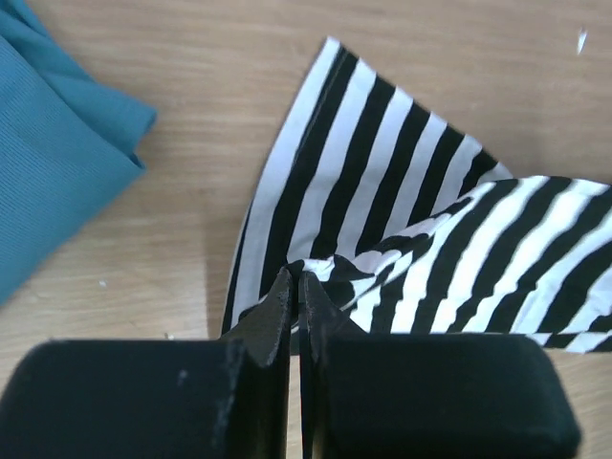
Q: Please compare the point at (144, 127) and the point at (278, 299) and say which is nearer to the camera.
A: The point at (278, 299).
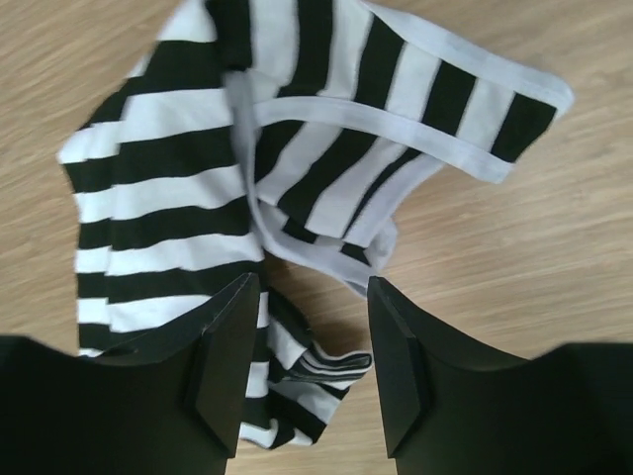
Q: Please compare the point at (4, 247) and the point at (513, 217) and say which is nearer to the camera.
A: The point at (513, 217).
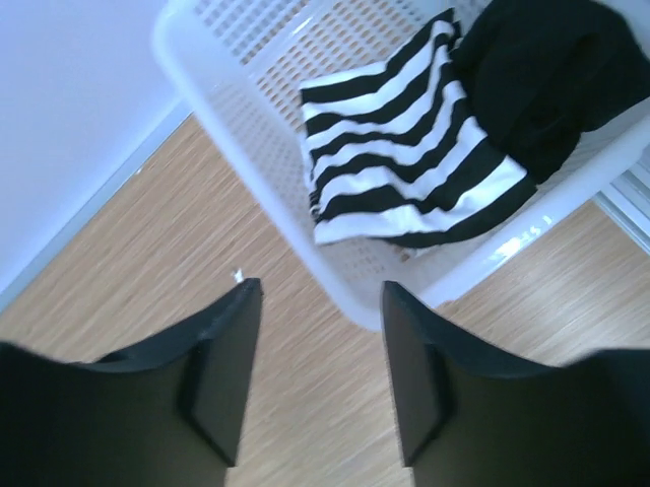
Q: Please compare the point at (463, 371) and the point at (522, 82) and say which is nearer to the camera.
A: The point at (463, 371).
